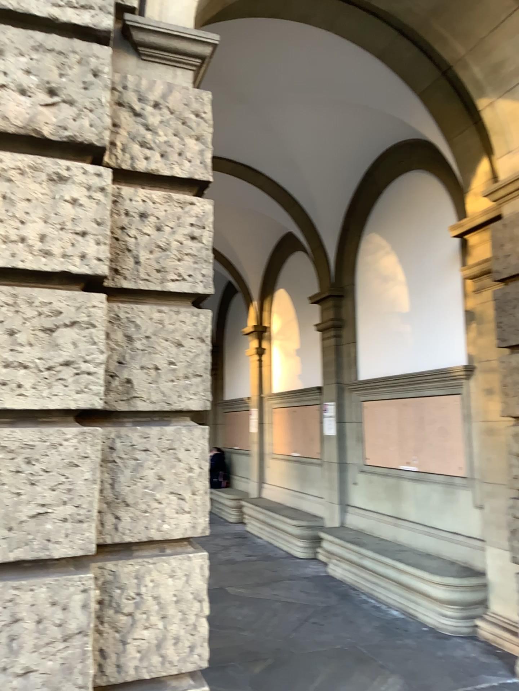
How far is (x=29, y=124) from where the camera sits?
84.2 inches

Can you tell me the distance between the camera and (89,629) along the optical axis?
6.54 ft

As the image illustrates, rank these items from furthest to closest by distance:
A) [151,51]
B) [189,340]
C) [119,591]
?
1. [151,51]
2. [189,340]
3. [119,591]

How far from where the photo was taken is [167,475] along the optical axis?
7.60 feet

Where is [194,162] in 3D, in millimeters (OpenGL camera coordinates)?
(-281, 777, -2520)

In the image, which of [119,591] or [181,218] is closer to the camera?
[119,591]

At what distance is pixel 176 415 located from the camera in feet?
7.77

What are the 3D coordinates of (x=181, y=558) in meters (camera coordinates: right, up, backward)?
(-0.31, -0.89, -2.29)

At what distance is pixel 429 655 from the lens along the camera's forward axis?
4.18m

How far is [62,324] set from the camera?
210 centimetres

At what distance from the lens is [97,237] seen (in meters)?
2.21

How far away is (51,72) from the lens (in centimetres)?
221

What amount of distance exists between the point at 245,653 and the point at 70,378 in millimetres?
3163

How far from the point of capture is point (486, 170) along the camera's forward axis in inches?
176

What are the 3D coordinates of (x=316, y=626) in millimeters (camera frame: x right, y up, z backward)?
(478, -2383, -4719)

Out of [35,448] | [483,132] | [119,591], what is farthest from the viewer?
[483,132]

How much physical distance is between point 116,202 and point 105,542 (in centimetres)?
135

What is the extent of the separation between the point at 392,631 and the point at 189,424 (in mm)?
3293

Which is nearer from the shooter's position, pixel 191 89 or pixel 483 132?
pixel 191 89

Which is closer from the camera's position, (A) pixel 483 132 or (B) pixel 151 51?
(B) pixel 151 51

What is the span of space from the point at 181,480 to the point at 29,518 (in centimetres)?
60

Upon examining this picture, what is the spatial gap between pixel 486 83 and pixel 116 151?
3.15m

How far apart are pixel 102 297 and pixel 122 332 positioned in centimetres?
16
